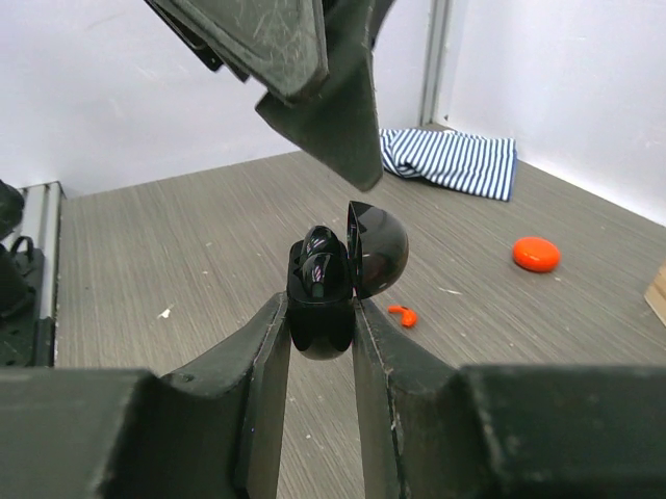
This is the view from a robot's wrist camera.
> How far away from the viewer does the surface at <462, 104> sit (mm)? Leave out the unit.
812
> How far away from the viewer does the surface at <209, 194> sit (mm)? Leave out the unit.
608
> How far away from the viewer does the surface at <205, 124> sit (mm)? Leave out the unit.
692
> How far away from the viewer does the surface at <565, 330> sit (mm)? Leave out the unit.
382
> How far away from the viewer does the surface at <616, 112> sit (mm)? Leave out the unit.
565
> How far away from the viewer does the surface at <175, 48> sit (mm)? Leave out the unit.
611
